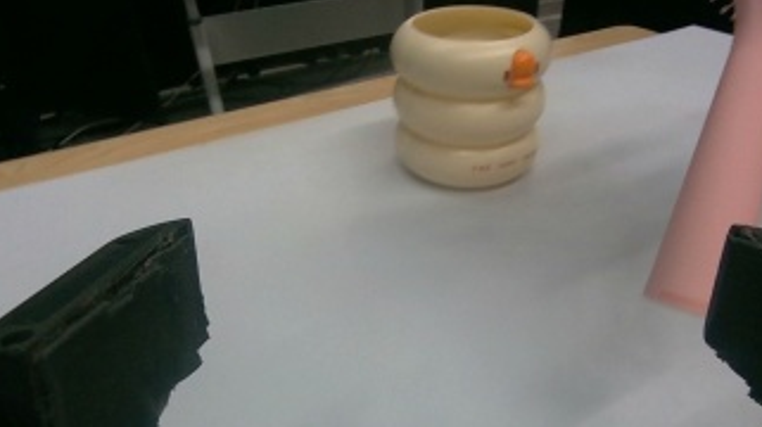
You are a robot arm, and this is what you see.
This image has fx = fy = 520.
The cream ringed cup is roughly 9 centimetres across.
